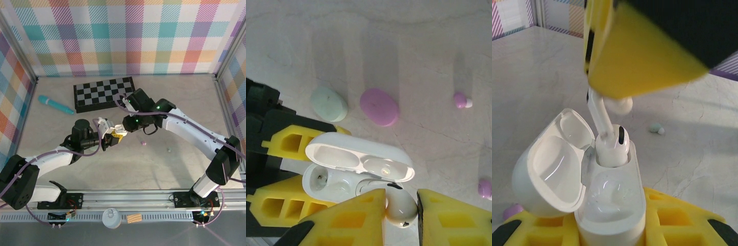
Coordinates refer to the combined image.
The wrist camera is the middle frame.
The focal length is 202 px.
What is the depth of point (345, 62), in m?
0.32
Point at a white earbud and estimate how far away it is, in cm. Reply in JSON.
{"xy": [402, 211], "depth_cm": 8.9}
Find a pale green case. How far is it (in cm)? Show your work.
Position in the image: (329, 102)
Endpoints: (314, 90), (343, 119)
Size in pixels = √((343 − 314)² + (119 − 90)²) = 41 px
Real size ≈ 6.1 cm
Distance from the camera = focal length × real size / size in pixels = 202 × 6.1 / 41 = 30.1 cm
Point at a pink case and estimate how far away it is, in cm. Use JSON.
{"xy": [379, 106], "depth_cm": 27.4}
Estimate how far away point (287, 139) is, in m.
0.12
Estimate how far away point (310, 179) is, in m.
0.11
